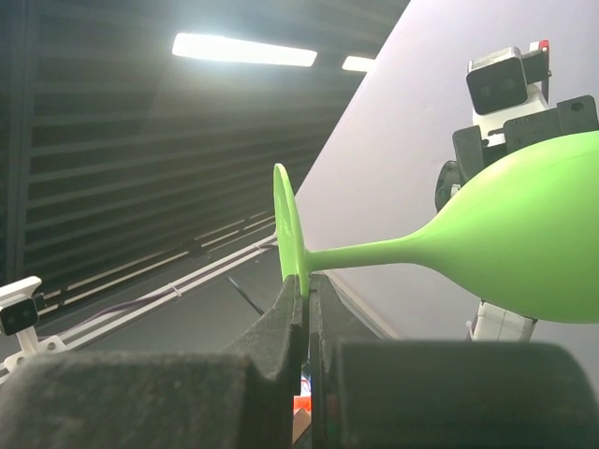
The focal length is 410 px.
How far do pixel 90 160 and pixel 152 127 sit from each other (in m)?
0.357

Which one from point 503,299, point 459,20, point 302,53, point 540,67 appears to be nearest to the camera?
point 503,299

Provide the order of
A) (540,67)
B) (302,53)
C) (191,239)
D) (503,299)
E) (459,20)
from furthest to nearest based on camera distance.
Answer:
1. (191,239)
2. (302,53)
3. (459,20)
4. (540,67)
5. (503,299)

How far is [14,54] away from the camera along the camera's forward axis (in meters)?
1.436

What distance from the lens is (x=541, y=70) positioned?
0.315m

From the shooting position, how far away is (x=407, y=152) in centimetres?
77.7

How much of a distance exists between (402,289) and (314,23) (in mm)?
2200

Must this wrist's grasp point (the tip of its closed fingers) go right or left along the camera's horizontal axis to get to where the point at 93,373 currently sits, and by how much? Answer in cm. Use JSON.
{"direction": "left", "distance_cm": 2.0}

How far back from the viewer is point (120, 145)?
2.151m

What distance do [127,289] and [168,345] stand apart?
19.78 inches

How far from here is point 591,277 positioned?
0.430 ft

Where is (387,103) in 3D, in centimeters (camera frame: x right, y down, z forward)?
(17.2, -23.5, 78.2)

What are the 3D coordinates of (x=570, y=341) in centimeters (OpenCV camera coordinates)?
(49.9, 21.6, 72.1)

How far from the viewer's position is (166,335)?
2680 millimetres

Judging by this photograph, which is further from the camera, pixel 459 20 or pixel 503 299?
pixel 459 20

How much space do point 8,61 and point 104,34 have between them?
1.290 feet

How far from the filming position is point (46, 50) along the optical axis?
1.584 metres

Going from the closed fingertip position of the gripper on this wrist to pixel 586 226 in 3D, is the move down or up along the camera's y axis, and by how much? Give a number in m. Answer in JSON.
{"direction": "up", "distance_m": 0.020}

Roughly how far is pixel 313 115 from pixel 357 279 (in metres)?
2.614

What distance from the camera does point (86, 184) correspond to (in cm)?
217.8

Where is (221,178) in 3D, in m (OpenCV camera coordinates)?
(-0.568, -0.337, 2.990)

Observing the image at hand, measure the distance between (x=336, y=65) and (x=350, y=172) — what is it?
96.40 inches

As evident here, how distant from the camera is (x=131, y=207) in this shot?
2536 millimetres

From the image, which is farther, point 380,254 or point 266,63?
point 266,63

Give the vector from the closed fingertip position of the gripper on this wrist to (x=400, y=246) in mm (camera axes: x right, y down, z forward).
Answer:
(36, -12, 8)

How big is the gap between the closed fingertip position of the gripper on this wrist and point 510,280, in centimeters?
7.2
